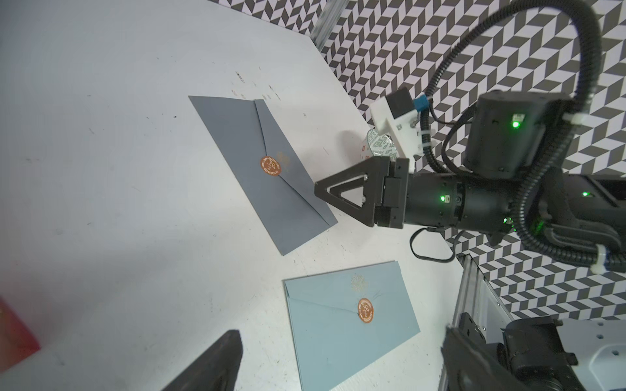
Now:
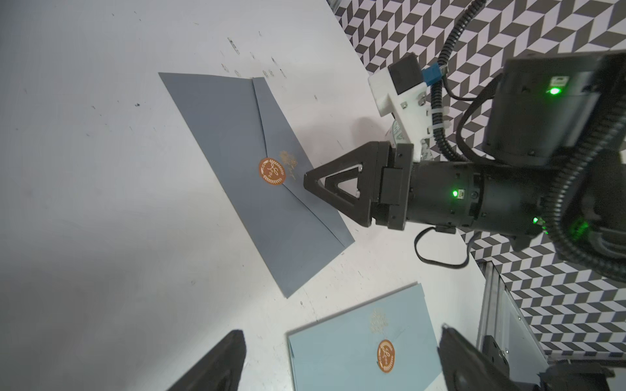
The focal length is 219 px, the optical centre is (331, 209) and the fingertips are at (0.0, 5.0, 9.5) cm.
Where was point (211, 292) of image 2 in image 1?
[226, 244]
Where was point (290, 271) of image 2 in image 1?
[286, 237]
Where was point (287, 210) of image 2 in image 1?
[283, 195]
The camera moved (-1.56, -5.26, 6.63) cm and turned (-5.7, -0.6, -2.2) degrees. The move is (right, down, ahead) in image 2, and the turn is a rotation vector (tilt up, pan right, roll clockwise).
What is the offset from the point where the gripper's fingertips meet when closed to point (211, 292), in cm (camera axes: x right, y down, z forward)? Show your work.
In image 1: (226, 244)
Lens distortion: small
Corrected for the turn = (226, 244) rotated by (5.7, 0.6, 2.2) degrees = (229, 218)
Disparity in y = 218 - 292 = -74 px
Pixels from centre = 218 - 209 = 9 px
Depth = (focal length · move down - pixels from centre · move ahead) / disparity = (219 · (-5.26) - 9 · 6.63) / (-74) = (-1151.94 - 59.67) / (-74) = -1211.61 / (-74) = 16.4 cm
Right of the camera ≈ -9.1 cm
Down from the camera ≈ 5.8 cm
From the fingertips = (right, down, depth) - fingertips = (-9.1, 5.8, 16.4) - (0.0, 5.0, 9.5) = (-9.1, 0.8, 6.9) cm
Would the fingertips close on that exact spot? no
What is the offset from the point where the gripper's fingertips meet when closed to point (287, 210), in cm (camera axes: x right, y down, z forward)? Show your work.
In image 1: (283, 195)
Lens distortion: small
Corrected for the turn = (283, 195) rotated by (5.7, 0.6, 2.2) degrees = (286, 171)
Disparity in y = 171 - 210 = -39 px
Pixels from centre = 171 - 209 = -38 px
Depth = (focal length · move down - pixels from centre · move ahead) / disparity = (219 · (-5.26) - (-38) · 6.63) / (-39) = (-1151.94 - (-251.94)) / (-39) = -900 / (-39) = 23.1 cm
Right of the camera = (x - centre x) · depth / focal length = (287 - 331) · 23.1 / 219 = -4.6 cm
Down from the camera = (y - centre y) · depth / focal length = (210 - 209) · 23.1 / 219 = 0.1 cm
From the fingertips = (right, down, depth) - fingertips = (-4.6, 0.1, 23.1) - (0.0, 5.0, 9.5) = (-4.6, -4.9, 13.6) cm
Would the fingertips close on that exact spot? no
